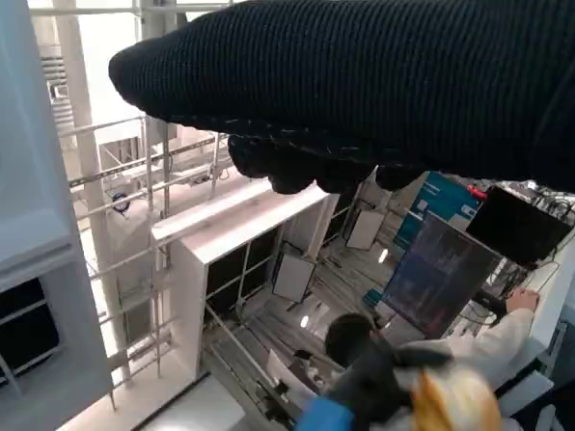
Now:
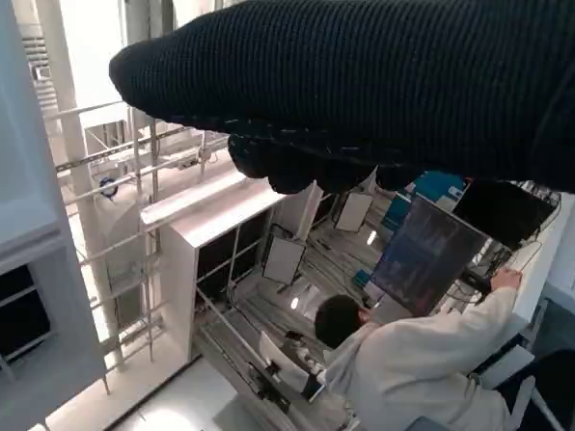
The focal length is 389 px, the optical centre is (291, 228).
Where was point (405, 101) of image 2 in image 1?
on the gripper
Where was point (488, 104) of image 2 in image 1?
on the gripper
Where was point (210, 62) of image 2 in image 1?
on the gripper
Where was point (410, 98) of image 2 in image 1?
on the gripper
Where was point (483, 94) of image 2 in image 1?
on the gripper
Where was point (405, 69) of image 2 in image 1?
on the gripper
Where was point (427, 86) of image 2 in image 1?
on the gripper
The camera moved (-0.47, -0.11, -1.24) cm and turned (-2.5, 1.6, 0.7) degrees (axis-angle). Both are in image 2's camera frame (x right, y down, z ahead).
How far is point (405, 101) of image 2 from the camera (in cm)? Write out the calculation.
Match in image 1: it moves with the camera, so can't triangulate
Estimated depth ≈ 5.9 cm
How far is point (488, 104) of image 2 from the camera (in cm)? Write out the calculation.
Match in image 1: it moves with the camera, so can't triangulate
Estimated depth ≈ 5.4 cm
